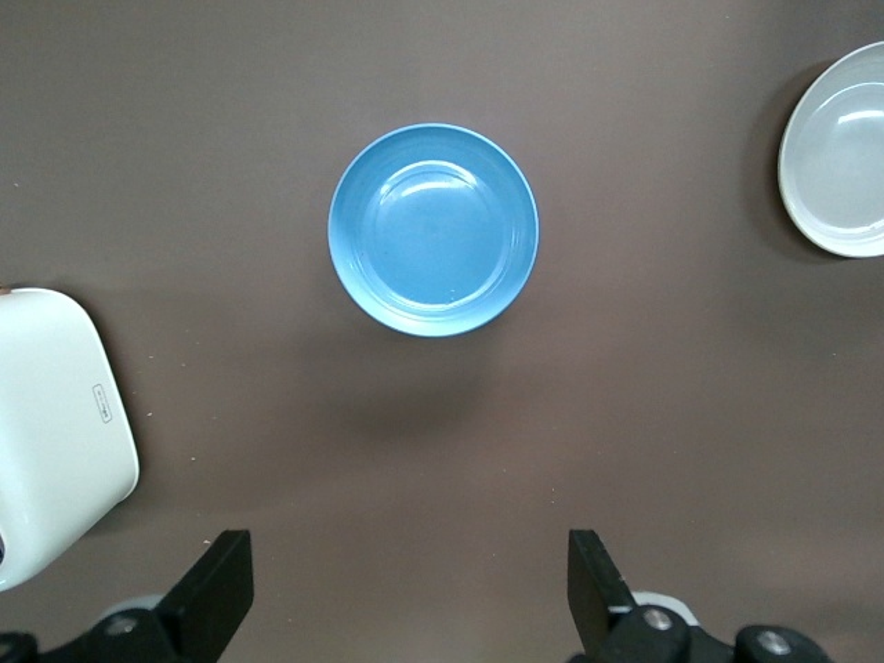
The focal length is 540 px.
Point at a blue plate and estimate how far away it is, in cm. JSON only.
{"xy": [433, 229], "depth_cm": 52.4}
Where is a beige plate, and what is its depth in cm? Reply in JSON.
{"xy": [836, 149], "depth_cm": 52.6}
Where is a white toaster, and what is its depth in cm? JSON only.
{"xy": [50, 416], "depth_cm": 43.9}
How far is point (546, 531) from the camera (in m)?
0.614
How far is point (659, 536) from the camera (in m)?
0.623
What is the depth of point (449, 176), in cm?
51.3
